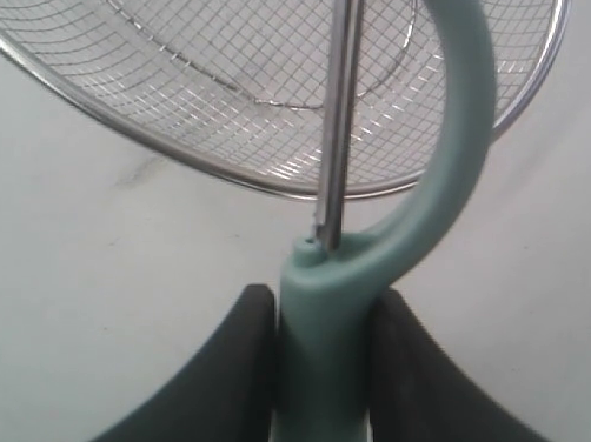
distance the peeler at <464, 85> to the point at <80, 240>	21.2 cm
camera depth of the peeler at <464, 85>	10.2 cm
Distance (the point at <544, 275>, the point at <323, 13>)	16.7 cm
